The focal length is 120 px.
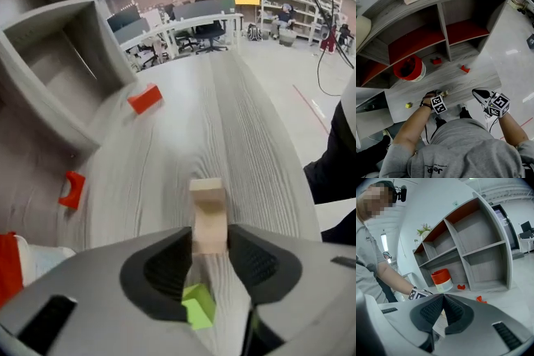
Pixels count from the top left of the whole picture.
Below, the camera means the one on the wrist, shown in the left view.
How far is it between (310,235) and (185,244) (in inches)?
4.60

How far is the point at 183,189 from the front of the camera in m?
0.13

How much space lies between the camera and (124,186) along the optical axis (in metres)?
0.17

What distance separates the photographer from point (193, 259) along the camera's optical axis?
10.6 cm

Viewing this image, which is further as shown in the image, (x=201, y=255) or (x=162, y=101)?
(x=162, y=101)

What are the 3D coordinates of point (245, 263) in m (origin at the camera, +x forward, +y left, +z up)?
(0.081, -0.051, -0.072)

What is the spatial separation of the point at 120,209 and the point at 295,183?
20.2 centimetres

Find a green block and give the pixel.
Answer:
[199, 305]

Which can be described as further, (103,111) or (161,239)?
(103,111)

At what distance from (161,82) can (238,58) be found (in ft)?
0.67

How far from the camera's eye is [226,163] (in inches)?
4.93

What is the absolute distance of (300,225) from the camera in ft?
0.25

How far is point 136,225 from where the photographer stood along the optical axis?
0.458ft

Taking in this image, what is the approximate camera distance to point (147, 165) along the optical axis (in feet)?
0.54

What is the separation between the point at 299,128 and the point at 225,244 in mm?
1191

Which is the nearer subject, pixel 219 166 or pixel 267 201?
pixel 267 201

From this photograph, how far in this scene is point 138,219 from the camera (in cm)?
14.1

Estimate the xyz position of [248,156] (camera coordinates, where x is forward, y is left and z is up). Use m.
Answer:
(0.118, -0.076, 0.023)

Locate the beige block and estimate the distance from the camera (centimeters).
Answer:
(209, 205), 12.0 centimeters
